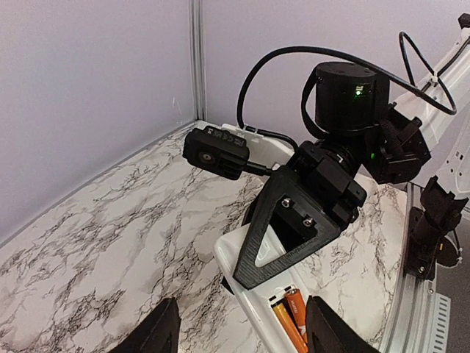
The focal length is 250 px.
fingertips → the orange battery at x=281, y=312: 7.2 cm.
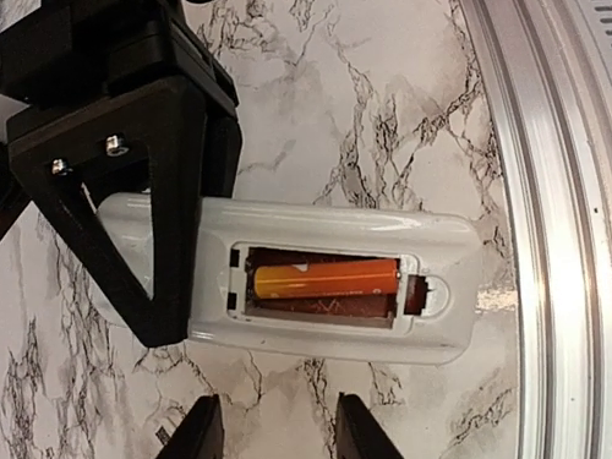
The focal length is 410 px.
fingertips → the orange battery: 4.4 cm.
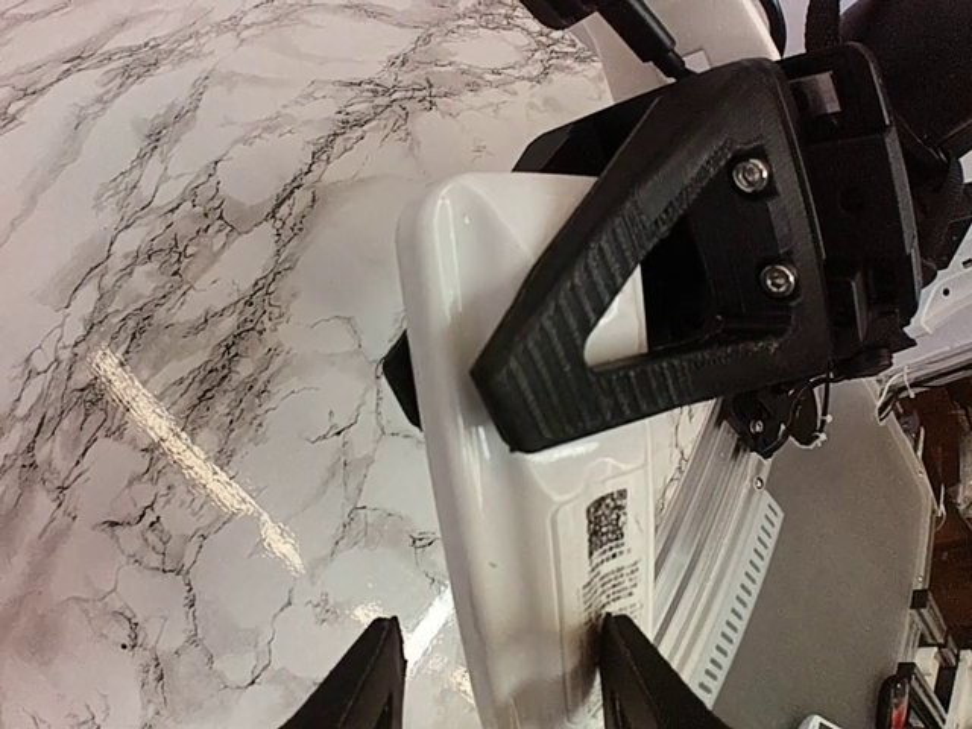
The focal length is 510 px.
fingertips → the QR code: 3.4 cm.
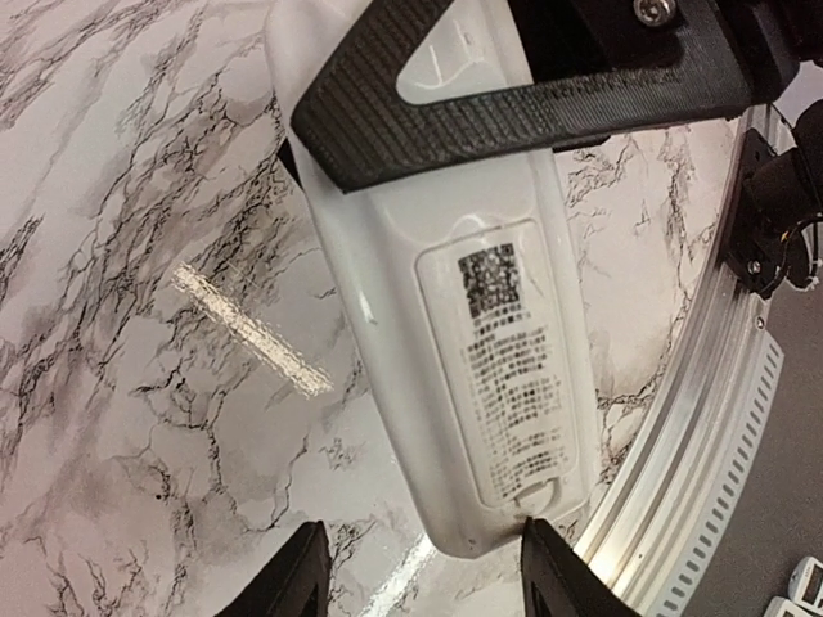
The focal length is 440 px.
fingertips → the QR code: 6.5 cm.
